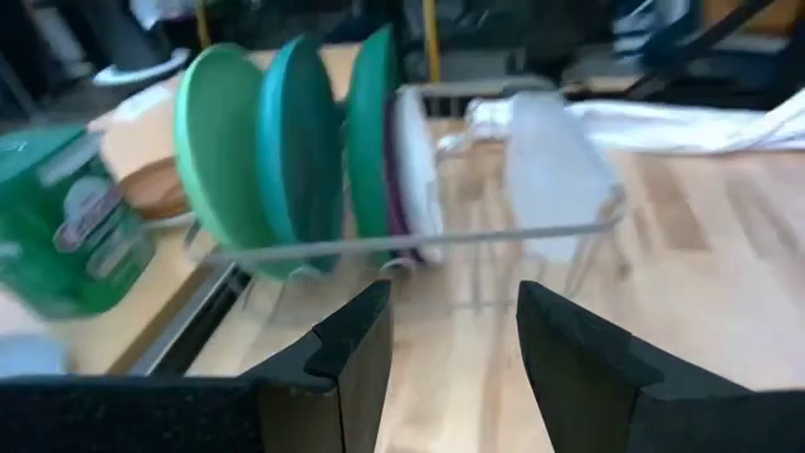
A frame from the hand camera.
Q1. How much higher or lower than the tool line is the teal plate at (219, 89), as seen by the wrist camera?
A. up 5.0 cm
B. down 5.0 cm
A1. A

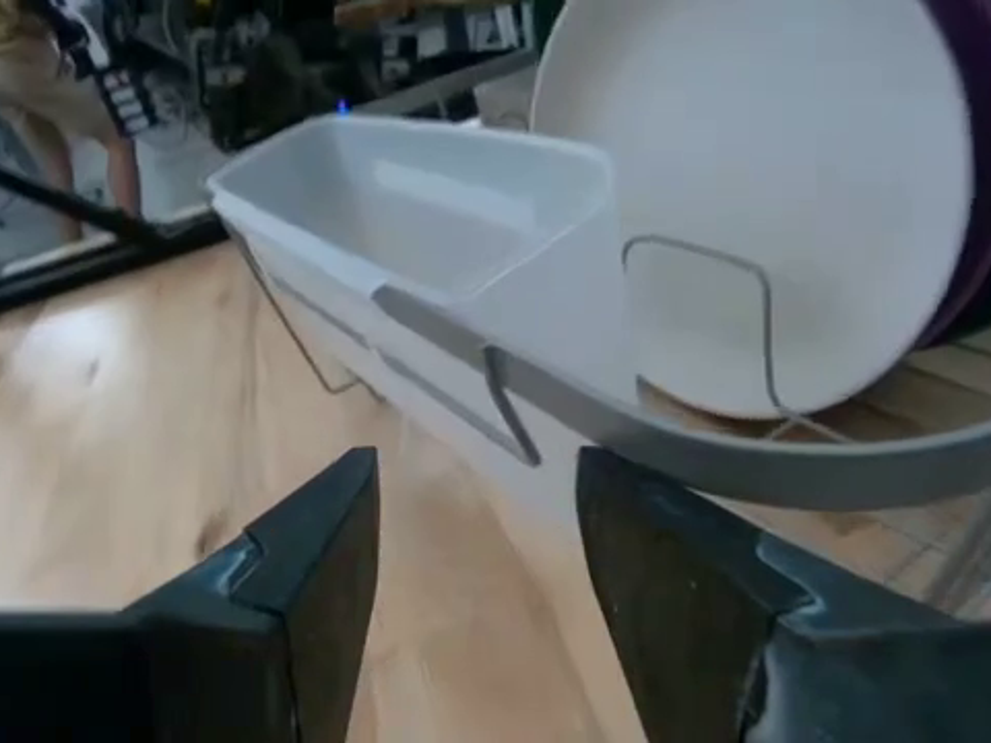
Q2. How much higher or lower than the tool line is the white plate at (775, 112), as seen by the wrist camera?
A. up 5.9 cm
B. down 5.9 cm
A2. A

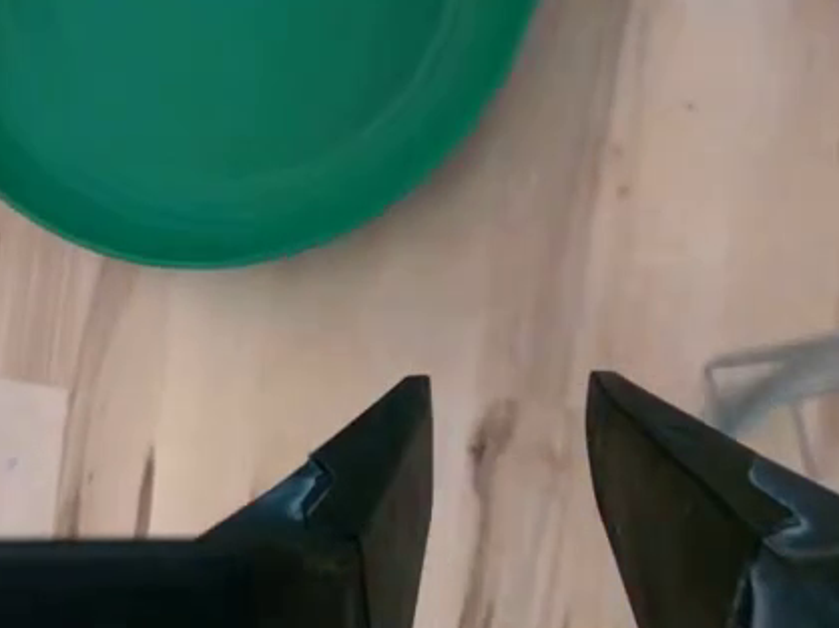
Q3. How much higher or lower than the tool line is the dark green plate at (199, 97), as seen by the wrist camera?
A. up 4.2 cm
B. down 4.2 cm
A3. A

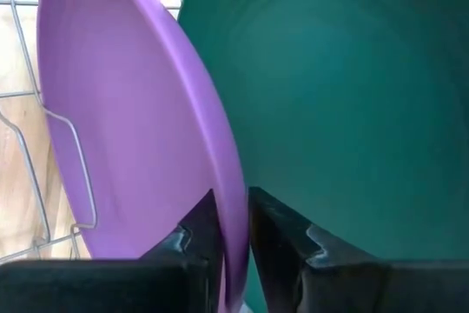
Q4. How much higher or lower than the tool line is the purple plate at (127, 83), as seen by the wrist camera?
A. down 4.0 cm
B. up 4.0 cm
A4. B

